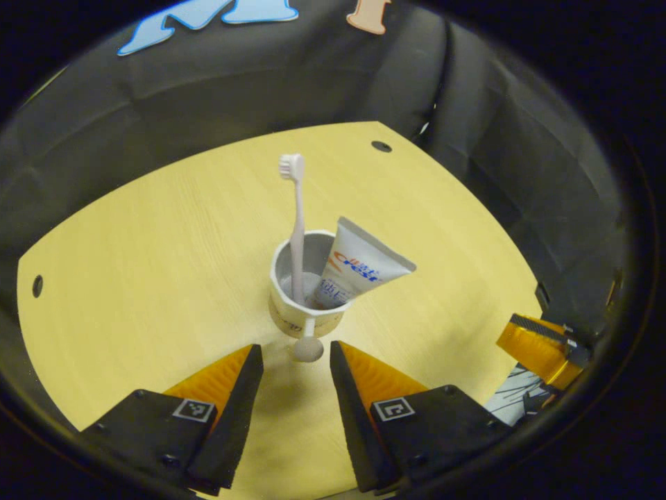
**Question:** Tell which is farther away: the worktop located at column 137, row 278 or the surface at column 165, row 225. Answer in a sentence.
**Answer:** Comparing the surface at column 165, row 225 and the worktop located at column 137, row 278, the more distant object is the surface at column 165, row 225.

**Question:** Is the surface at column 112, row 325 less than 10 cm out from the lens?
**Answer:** no

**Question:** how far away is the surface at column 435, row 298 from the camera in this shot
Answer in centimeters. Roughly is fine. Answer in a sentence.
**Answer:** The surface at column 435, row 298 appears at a camera distance of 32 cm.

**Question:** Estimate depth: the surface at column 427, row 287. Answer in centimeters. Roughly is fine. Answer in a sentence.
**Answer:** Relative to the camera, the surface at column 427, row 287 sits at a depth of 33 cm.

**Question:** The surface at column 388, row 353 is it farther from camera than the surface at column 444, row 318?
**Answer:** no

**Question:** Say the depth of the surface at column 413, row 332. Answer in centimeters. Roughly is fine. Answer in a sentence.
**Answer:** The estimated depth of the surface at column 413, row 332 from the camera is 28 cm.

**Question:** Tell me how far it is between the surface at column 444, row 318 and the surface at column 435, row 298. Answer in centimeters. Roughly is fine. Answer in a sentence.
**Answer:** The distance of the surface at column 444, row 318 from the surface at column 435, row 298 is about 4 cm.

